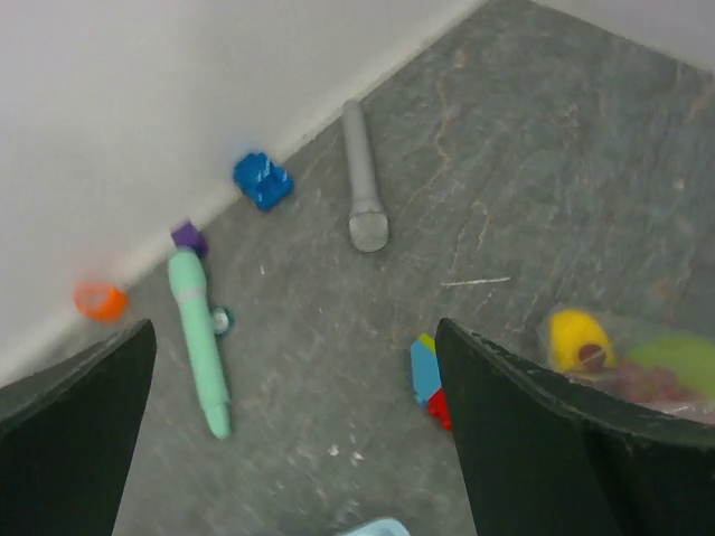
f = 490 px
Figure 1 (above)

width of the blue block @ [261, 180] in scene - 56 mm
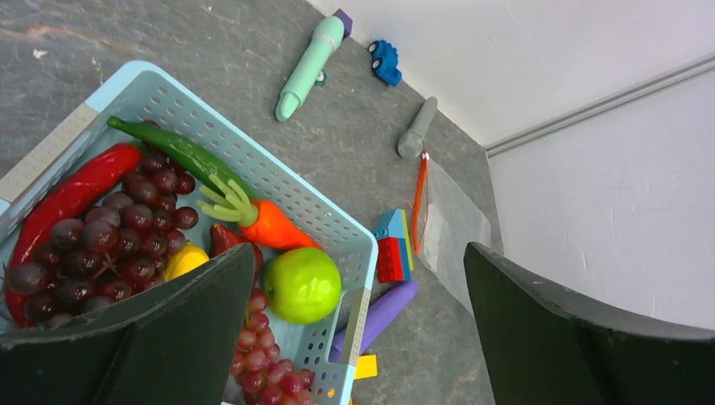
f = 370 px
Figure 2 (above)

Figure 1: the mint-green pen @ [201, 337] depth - 554 mm
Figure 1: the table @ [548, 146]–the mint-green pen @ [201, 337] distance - 464 mm
